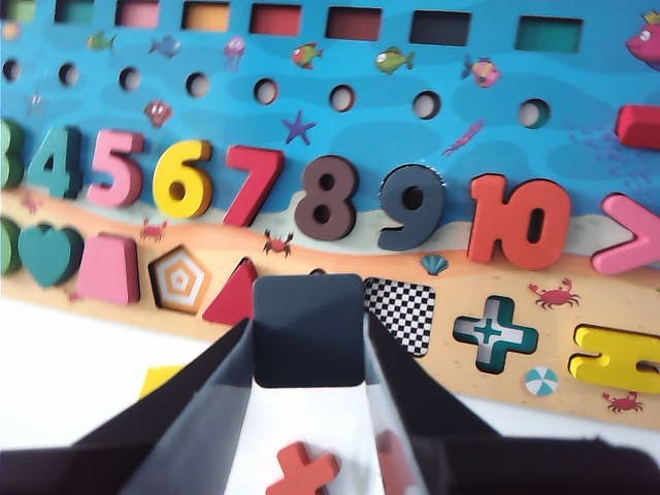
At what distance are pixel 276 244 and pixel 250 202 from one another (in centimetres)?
2.4

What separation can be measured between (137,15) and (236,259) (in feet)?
0.441

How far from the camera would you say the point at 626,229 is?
0.633 feet

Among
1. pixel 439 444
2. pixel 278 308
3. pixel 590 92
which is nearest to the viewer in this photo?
pixel 439 444

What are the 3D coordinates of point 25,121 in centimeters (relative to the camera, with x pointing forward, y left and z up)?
(26.0, 17.2, 7.0)

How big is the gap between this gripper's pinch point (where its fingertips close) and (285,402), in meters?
0.112

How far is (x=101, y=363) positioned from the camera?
0.848 ft

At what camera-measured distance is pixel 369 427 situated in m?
0.224

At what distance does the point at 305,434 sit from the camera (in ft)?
0.753

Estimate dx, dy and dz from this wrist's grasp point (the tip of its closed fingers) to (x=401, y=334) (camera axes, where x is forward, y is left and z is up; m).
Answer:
(0.082, -0.039, -0.017)

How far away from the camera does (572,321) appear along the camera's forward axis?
0.201 m

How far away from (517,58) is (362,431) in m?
0.181

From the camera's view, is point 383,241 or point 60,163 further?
point 60,163

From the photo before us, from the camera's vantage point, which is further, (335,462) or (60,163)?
(60,163)

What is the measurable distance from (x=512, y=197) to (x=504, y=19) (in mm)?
75

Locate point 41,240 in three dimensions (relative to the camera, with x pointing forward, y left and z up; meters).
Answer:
(0.255, 0.159, 0.004)

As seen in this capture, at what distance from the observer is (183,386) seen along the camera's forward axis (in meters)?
0.099

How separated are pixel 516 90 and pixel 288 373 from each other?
0.151 meters

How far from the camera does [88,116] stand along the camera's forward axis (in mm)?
249

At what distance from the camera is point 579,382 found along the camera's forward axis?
7.97 inches

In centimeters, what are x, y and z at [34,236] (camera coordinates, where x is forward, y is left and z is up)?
(25.6, 16.4, 0.6)

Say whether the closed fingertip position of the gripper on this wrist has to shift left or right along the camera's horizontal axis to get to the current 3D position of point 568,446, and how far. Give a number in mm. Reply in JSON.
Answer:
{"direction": "right", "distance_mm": 38}

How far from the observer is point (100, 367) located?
0.847 feet

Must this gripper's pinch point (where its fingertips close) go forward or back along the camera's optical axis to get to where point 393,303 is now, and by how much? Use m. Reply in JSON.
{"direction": "forward", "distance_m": 0.082}

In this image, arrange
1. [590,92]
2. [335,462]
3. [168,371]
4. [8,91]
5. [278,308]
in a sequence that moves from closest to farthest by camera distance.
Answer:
[278,308]
[590,92]
[335,462]
[168,371]
[8,91]

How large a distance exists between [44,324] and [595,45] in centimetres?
31.0
